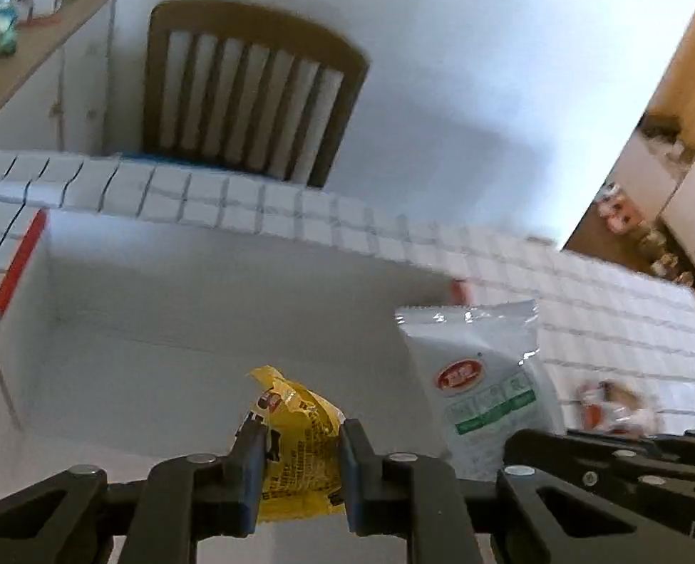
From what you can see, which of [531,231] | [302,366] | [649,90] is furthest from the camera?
[531,231]

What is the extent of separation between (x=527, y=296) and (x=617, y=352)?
0.122 metres

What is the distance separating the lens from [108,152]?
3.661 feet

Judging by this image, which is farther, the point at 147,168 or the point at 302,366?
the point at 147,168

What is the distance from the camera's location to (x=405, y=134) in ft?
3.924

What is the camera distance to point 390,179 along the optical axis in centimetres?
127.8

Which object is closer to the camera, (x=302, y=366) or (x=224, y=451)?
(x=224, y=451)

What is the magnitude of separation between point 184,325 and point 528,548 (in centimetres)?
32.1

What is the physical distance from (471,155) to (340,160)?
0.319m

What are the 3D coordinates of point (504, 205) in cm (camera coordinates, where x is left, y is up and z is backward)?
(-41.6, 20.4, -136.4)

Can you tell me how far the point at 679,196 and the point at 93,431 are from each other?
2.769m

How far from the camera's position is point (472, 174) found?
1.288 meters

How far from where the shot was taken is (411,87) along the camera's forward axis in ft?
3.649

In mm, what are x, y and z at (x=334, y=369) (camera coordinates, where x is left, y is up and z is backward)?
(9, -65, -394)

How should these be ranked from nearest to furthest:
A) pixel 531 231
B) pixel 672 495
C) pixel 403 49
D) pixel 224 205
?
pixel 672 495
pixel 224 205
pixel 403 49
pixel 531 231

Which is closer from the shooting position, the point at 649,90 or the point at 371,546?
the point at 371,546

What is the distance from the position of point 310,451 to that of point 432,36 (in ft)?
3.507

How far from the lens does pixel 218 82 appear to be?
103.0 centimetres

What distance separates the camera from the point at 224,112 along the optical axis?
3.519 ft

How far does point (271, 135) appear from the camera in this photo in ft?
3.564

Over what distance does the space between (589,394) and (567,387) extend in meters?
0.023

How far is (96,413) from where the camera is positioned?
0.308 m

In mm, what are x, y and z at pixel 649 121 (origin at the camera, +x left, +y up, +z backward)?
(-1726, 918, -2583)
